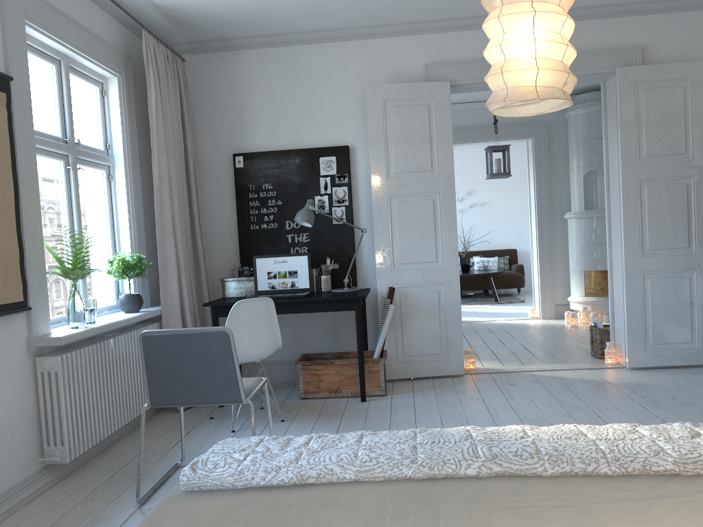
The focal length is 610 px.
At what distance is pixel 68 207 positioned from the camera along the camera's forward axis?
11.9 feet

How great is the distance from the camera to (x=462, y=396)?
14.1ft

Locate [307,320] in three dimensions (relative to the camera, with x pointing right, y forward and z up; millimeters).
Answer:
(-361, 5047, -383)

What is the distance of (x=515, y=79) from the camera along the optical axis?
218 cm

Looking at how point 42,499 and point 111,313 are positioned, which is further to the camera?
point 111,313

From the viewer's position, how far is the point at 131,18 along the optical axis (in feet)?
14.0

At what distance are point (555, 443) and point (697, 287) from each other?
154 inches

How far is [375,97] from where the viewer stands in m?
4.74

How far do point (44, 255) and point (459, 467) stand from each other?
260 cm

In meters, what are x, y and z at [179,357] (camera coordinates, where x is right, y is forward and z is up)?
(-0.76, 2.69, -0.37)

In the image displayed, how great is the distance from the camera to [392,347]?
4.84 metres

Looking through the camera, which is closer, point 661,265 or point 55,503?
point 55,503

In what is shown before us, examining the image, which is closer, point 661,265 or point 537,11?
point 537,11

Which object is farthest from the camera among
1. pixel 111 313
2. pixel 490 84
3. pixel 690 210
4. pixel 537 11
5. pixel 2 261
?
pixel 690 210

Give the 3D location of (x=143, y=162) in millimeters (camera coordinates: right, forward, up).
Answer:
(-1538, 4509, 828)

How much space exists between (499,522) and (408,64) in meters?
4.26

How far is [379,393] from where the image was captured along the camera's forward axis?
174 inches

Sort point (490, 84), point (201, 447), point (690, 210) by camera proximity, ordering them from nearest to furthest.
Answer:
point (490, 84)
point (201, 447)
point (690, 210)

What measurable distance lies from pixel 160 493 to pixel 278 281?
6.76 feet

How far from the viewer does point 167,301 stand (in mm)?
4279

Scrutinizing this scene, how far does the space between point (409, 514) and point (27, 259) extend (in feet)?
8.24

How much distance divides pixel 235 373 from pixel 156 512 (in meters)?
1.28

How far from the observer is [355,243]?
4.98 m
